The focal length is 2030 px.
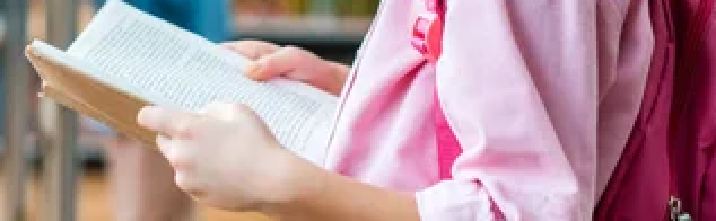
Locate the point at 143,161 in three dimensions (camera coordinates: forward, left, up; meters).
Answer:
(3.60, 0.38, -0.09)

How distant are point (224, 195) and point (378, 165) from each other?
12 cm

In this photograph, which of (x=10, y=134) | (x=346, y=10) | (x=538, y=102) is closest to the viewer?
(x=538, y=102)

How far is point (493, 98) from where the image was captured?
1250 mm

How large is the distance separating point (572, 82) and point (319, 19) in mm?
4437

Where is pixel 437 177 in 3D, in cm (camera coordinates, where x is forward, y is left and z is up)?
(134, -5, -4)

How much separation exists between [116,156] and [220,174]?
2496mm

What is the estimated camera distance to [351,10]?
5.67 m

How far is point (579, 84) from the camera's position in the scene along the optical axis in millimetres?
1265

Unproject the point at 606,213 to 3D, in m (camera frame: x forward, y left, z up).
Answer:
(1.35, -0.17, -0.07)

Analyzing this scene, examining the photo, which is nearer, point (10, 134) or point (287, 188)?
point (287, 188)

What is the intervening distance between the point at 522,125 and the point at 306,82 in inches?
17.3

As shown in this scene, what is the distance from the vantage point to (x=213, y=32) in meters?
3.75

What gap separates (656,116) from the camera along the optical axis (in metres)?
1.36

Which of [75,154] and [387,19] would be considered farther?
[75,154]

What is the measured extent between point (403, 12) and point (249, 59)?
0.32 meters

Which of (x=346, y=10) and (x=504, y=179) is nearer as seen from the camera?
(x=504, y=179)

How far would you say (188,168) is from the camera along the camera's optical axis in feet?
4.23

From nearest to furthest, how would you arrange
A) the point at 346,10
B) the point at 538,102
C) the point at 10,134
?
1. the point at 538,102
2. the point at 10,134
3. the point at 346,10

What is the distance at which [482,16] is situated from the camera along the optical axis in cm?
126

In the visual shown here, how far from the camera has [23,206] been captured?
3.53 meters

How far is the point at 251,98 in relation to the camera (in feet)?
5.14

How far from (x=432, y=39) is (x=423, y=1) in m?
0.04
